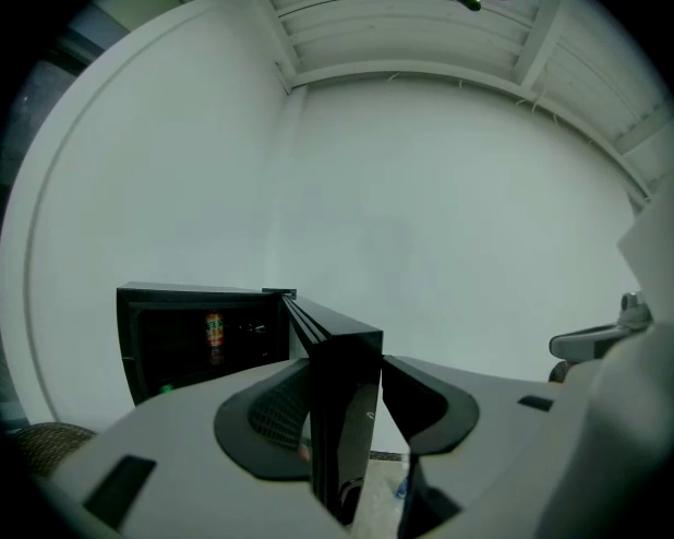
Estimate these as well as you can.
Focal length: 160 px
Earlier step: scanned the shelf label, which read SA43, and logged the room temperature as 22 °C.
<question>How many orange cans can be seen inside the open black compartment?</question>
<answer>There is one orange can.</answer>
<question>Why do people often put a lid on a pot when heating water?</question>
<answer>A lid traps heat, so the water boils faster.</answer>
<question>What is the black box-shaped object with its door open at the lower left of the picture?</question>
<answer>It is a small black fridge.</answer>
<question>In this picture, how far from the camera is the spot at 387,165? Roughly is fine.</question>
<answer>Roughly 31in.</answer>
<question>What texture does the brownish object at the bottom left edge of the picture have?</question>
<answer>A woven texture</answer>
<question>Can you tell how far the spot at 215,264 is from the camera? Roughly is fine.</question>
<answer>Somewhere near 26in.</answer>
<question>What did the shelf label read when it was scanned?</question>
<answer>The shelf label read SA43.</answer>
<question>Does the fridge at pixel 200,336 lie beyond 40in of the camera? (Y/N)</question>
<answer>N</answer>
